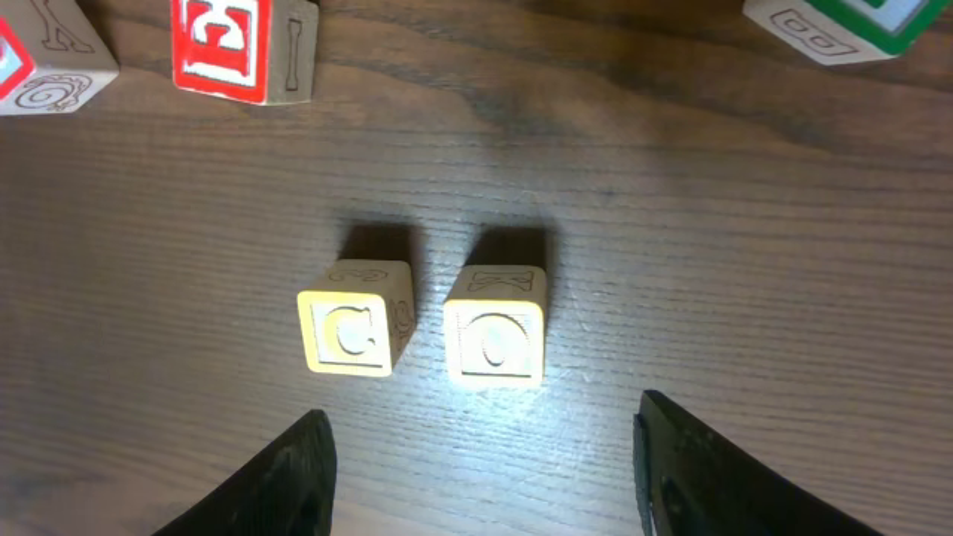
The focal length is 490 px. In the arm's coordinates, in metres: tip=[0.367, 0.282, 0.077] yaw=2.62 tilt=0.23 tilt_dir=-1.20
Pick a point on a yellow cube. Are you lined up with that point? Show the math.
Yellow cube: at (355, 305)
Going straight down, the gripper lands at: (503, 332)
Offset right in the picture ≈ -0.048 m
Offset up in the picture ≈ 0.005 m
Picture right, in the arm's axes = (cos(yaw), sin(yaw)) = (cos(2.62), sin(2.62)) = (-0.867, 0.498)
Picture up, in the arm's axes = (-sin(yaw), cos(yaw)) = (-0.498, -0.867)
Move = offset right * picture right + offset up * picture up = -0.048 * (-0.867, 0.498) + 0.005 * (-0.498, -0.867) = (0.039, -0.028) m
Goal = tip + move = (0.367, 0.282) + (0.039, -0.028) = (0.406, 0.254) m
Distance to move = sqrt(0.039^2 + (-0.028)^2) = 0.048 m
Lined up (within 0.02 m)? 0.048 >= 0.02, so no
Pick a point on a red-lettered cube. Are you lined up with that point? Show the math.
Red-lettered cube: at (243, 39)
Going straight down, the gripper lands at: (503, 332)
Offset right in the picture ≈ -0.072 m
Offset up in the picture ≈ 0.082 m
Picture right, in the arm's axes = (cos(yaw), sin(yaw)) = (cos(2.62), sin(2.62)) = (-0.867, 0.498)
Picture up, in the arm's axes = (-sin(yaw), cos(yaw)) = (-0.498, -0.867)
Move = offset right * picture right + offset up * picture up = -0.072 * (-0.867, 0.498) + 0.082 * (-0.498, -0.867) = (0.022, -0.107) m
Goal = tip + move = (0.367, 0.282) + (0.022, -0.107) = (0.389, 0.175) m
Distance to move = sqrt(0.022^2 + (-0.107)^2) = 0.109 m
Lined up (within 0.02 m)? 0.109 >= 0.02, so no
